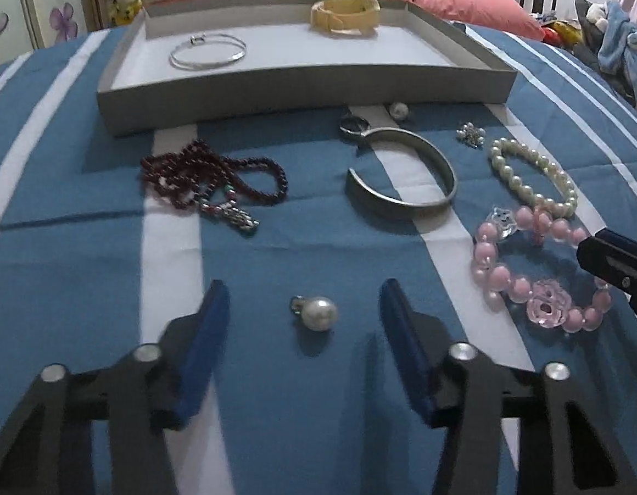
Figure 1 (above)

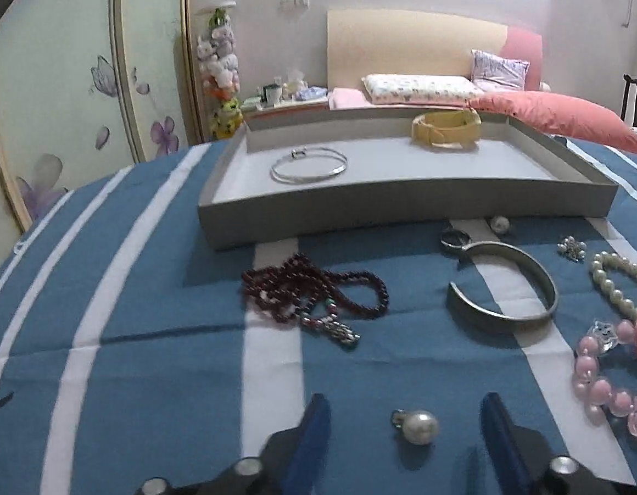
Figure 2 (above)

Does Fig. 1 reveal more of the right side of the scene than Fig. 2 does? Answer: Yes
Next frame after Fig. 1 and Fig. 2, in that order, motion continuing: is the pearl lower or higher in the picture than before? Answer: Lower
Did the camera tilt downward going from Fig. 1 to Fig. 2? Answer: No
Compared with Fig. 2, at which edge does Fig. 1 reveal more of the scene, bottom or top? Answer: Bottom
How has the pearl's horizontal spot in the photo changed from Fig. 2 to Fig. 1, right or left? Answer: Left
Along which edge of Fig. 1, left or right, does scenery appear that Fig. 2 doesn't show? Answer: Right
